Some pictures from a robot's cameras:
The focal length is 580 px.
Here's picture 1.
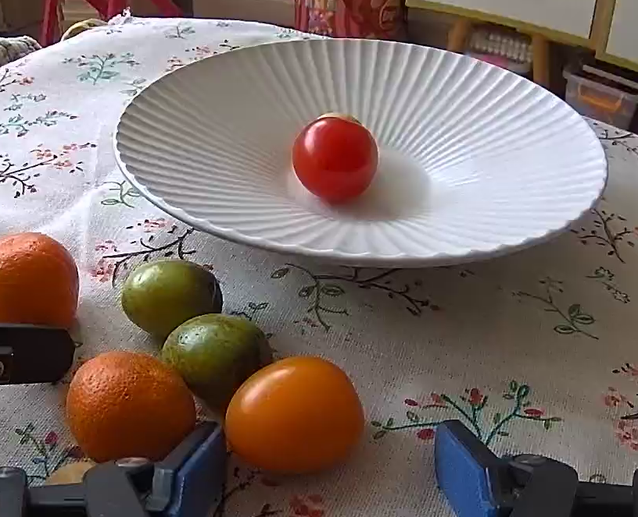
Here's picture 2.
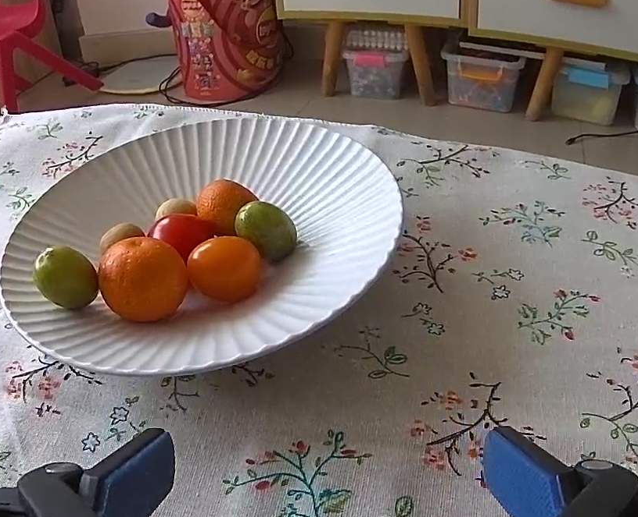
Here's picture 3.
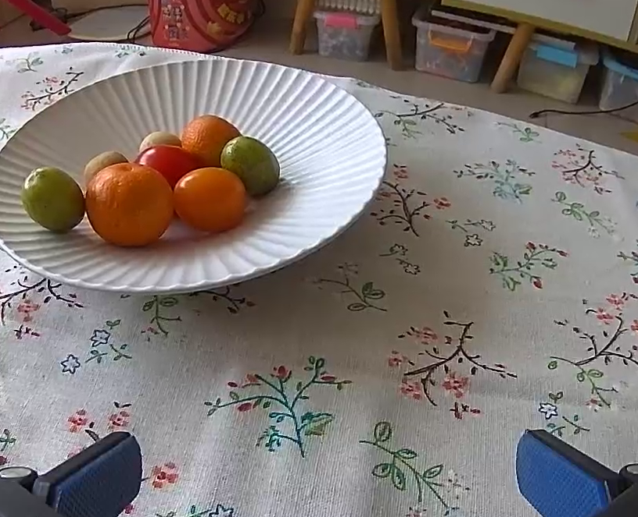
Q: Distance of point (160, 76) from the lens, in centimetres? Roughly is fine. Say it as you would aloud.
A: Thirty-six centimetres.
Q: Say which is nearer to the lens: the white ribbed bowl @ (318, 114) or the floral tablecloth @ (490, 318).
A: The floral tablecloth.
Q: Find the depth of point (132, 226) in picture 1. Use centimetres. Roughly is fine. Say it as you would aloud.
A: Twenty-four centimetres.
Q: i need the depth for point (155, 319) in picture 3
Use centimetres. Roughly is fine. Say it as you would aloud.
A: Twenty-five centimetres.
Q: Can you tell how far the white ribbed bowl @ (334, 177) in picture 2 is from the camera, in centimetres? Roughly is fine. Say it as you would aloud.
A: Thirty-two centimetres.
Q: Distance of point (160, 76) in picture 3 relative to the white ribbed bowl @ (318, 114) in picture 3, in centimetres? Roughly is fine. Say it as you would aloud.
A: Eleven centimetres.
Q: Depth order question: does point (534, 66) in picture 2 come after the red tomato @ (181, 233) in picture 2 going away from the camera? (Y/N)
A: Y.
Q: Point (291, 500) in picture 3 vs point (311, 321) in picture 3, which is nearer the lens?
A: Point (291, 500) in picture 3.
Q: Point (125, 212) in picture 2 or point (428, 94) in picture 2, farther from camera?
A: Point (428, 94) in picture 2.
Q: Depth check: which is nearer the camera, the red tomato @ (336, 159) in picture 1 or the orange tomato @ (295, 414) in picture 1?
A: The orange tomato.
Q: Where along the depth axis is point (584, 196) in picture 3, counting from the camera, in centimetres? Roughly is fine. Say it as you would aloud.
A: Thirty-five centimetres.
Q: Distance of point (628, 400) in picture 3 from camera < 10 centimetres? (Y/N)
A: N.
